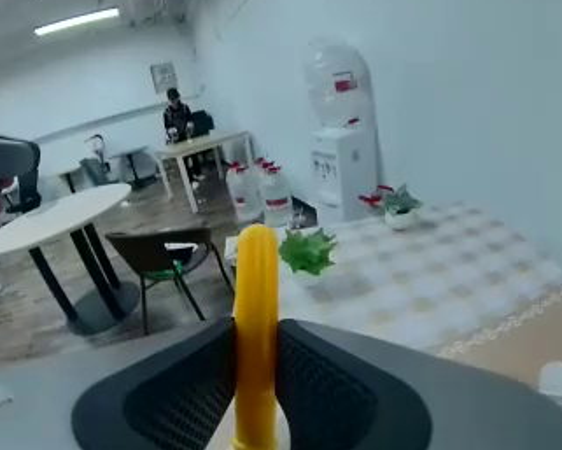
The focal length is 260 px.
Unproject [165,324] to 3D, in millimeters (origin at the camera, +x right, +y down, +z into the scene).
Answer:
(-645, 580, 1401)

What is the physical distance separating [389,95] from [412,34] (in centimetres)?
32.4

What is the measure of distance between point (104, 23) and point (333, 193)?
15.172ft

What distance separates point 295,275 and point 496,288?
0.336 meters

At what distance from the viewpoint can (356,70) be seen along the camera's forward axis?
4.046 feet

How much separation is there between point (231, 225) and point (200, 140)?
4.182 feet

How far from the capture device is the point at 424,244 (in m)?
0.520

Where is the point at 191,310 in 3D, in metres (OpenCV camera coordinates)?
(-0.514, 0.511, 1.484)

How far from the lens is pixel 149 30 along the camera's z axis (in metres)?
3.426

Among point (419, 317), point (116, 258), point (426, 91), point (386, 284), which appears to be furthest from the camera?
point (116, 258)

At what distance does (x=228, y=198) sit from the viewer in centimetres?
302.8

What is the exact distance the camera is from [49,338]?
130.5 cm

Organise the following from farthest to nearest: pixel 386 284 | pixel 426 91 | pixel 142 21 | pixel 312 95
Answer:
1. pixel 142 21
2. pixel 312 95
3. pixel 426 91
4. pixel 386 284

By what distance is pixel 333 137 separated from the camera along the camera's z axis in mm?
1322

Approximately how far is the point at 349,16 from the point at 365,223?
122.9 centimetres

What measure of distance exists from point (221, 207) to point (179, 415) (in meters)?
2.831

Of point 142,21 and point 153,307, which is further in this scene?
point 142,21

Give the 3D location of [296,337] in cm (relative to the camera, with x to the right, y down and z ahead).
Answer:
(0.6, 4.0, 9.3)

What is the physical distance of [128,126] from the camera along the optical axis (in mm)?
3945

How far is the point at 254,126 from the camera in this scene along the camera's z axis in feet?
9.366

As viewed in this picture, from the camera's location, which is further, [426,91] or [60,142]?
[60,142]

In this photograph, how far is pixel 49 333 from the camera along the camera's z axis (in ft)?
4.404

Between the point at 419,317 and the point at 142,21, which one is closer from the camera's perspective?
the point at 419,317
